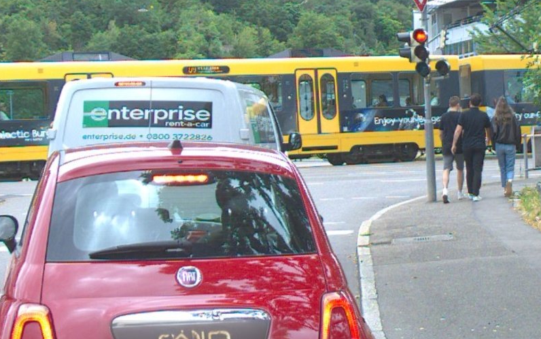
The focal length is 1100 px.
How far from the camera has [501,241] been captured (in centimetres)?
1260

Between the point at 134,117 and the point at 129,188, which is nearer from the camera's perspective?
the point at 129,188

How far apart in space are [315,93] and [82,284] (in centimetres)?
3419

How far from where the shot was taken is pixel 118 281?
4.16 m

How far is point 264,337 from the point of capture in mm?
4097

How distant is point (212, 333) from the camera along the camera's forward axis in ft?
13.3

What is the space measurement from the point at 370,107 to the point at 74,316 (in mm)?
32388

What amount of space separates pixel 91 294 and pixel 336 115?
1257 inches

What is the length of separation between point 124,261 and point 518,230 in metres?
9.69

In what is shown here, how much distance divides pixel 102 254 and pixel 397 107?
32687mm

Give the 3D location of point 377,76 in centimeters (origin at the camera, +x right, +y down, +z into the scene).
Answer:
(380, -315, 3878)

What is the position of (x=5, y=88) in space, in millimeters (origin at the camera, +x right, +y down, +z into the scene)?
(-8345, -2447, 35497)

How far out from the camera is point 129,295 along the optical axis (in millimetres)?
4130

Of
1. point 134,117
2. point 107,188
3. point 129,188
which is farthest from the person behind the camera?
point 134,117

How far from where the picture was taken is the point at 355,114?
118ft

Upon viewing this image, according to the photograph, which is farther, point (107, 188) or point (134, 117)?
point (134, 117)

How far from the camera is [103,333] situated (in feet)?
13.3

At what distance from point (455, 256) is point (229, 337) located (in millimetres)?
7983

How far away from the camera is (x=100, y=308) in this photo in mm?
4084

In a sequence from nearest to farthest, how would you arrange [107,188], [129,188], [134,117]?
[129,188], [107,188], [134,117]

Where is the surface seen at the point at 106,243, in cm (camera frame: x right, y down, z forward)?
(-64, 27, 435)

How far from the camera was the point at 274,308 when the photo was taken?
4.11 meters
